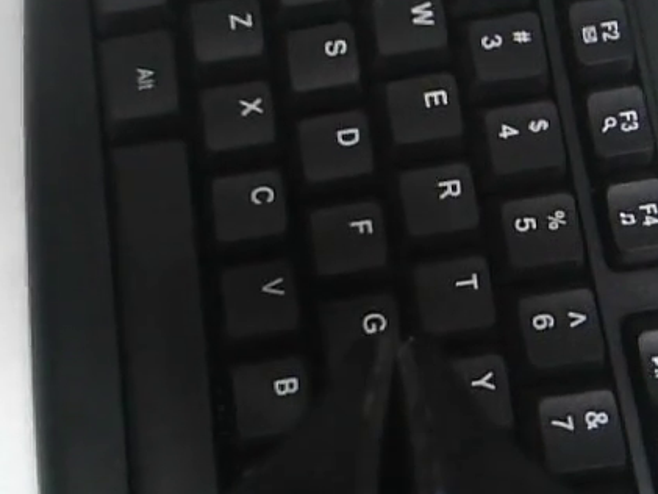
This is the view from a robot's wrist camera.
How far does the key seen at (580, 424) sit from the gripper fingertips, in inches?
1.6 inches
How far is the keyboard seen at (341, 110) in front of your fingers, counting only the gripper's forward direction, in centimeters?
5.4 centimeters
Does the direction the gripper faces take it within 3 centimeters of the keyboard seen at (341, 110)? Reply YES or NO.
NO
